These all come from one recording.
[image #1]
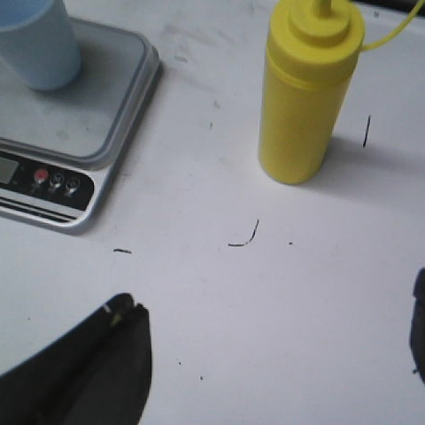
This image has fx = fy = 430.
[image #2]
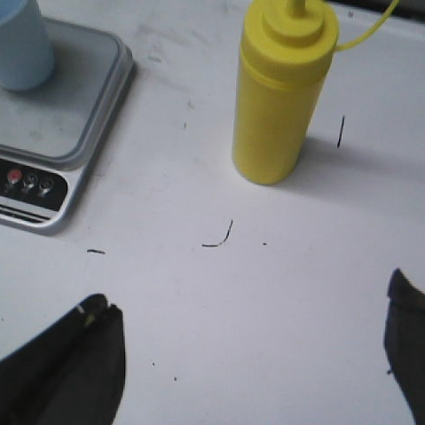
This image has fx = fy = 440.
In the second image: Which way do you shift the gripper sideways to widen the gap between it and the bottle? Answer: left
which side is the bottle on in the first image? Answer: right
